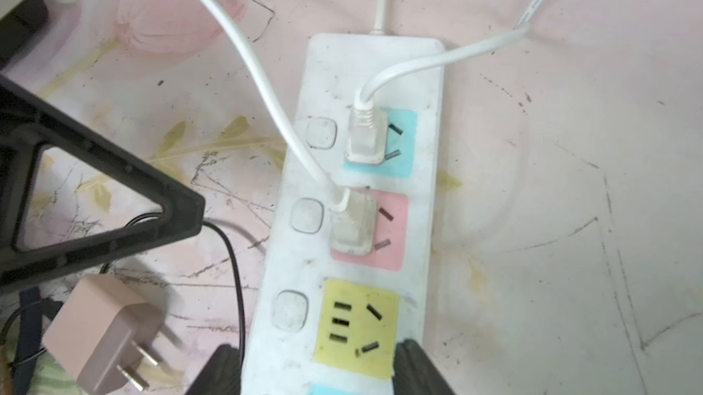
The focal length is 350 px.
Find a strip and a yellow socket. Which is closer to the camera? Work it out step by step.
Strip: pixel (330, 70), depth ~ 20.2 cm
Yellow socket: pixel (356, 327), depth ~ 15.9 cm
Compare the depths: 15.9 < 20.2
Closer to the camera: yellow socket
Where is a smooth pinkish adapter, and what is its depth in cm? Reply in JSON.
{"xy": [97, 341], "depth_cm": 18.1}
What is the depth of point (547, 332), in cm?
17.2
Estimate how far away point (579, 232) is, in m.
0.18
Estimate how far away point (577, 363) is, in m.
0.17
